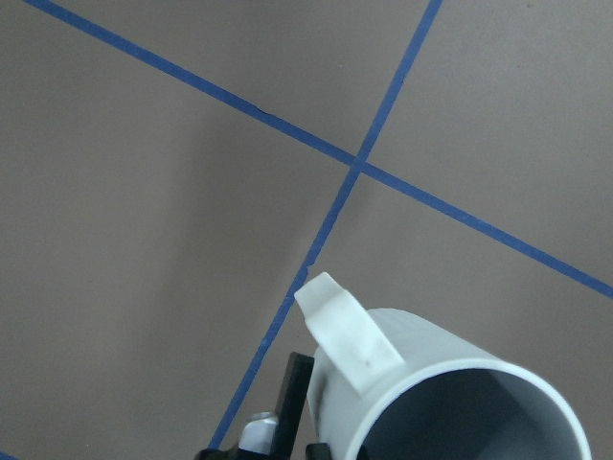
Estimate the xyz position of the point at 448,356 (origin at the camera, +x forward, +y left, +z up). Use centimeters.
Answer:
(15.8, -5.0, -4.4)

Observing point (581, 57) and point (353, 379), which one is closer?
point (353, 379)

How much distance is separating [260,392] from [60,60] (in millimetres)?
341

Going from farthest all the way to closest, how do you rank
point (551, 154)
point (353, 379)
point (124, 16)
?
point (551, 154), point (124, 16), point (353, 379)

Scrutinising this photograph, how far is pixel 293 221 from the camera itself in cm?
40.0

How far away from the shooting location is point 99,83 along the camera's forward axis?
0.379m

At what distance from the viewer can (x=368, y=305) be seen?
16.25 inches

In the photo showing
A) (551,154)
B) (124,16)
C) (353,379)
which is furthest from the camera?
(551,154)

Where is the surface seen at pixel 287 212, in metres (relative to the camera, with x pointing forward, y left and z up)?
(0.399, 0.017, 0.018)

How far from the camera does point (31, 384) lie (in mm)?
411

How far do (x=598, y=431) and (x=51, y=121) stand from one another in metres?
0.588

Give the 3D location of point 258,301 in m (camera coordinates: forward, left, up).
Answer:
(0.408, 0.045, -0.063)

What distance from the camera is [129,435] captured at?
1.382ft

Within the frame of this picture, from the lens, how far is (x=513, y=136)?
1.302 ft

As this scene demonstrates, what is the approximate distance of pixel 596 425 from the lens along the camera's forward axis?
1.431ft

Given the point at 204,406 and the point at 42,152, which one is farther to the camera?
the point at 204,406

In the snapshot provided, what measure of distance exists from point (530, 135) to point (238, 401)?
0.361m

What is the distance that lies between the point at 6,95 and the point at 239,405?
34.3 cm

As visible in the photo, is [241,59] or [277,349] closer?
[241,59]

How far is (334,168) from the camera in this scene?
1.297ft

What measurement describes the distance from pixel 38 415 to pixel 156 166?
260 mm

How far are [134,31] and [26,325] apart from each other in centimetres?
27.8

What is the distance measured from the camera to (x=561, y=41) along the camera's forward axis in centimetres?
38.7
